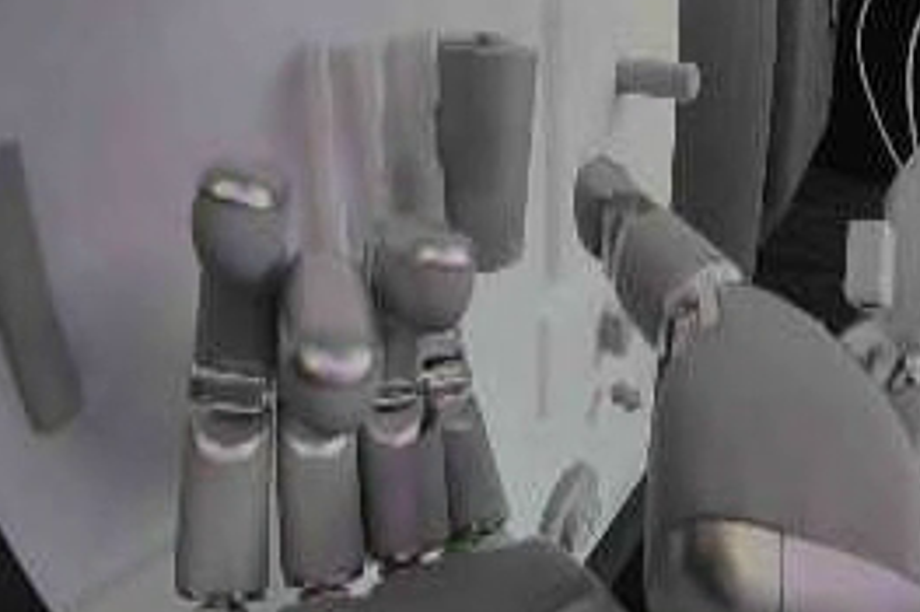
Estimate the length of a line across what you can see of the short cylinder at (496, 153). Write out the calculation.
Actual size ≈ 2.9 cm
Edges: (439, 153), (529, 153)
Apparent size = 529 - 439 = 90 px
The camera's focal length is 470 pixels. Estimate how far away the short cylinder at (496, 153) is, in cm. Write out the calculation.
Distance from the camera = focal length * actual size / apparent size = 470 * 2.9 / 90 = 15.1 cm
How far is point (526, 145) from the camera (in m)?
0.149
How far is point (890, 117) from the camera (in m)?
2.546
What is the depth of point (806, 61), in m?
0.881
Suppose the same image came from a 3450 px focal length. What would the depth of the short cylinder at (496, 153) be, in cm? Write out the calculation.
Distance from the camera = focal length * actual size / apparent size = 3450 * 2.9 / 90 = 111.2 cm
